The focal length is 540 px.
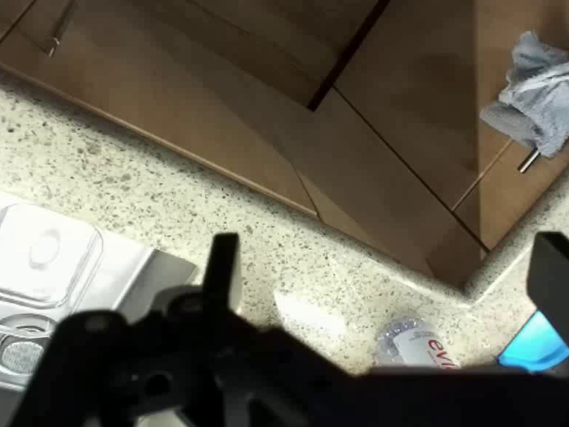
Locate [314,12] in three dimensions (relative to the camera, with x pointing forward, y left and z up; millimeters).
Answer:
(1168, -66, 441)

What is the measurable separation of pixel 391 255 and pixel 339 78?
0.704 meters

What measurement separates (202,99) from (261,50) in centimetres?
48.9

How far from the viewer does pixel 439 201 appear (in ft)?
2.617

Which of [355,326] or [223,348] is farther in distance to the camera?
[355,326]

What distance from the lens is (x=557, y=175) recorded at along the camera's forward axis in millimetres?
636

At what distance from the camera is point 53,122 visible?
0.429m

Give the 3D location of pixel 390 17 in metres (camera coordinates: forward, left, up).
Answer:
(1.145, -0.229, 0.422)

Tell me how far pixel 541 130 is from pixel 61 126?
1.775ft

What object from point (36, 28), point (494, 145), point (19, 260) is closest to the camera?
point (36, 28)

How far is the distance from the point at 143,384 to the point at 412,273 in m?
0.540

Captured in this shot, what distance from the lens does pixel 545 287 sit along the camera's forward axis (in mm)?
153

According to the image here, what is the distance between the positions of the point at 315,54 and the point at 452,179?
55.8 cm

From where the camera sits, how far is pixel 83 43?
629 millimetres

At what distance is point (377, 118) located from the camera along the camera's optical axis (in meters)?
1.030

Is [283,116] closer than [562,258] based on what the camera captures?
No

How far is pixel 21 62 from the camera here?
48.3 cm

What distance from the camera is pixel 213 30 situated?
113.4 centimetres

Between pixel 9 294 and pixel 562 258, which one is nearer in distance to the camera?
pixel 562 258

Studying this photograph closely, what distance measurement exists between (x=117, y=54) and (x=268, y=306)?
0.371 m

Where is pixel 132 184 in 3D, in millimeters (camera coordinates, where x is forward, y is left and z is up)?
(472, 133, 26)

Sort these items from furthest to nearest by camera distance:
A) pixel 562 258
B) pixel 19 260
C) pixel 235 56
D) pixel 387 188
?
pixel 235 56
pixel 387 188
pixel 19 260
pixel 562 258

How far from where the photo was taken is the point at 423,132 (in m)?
0.888
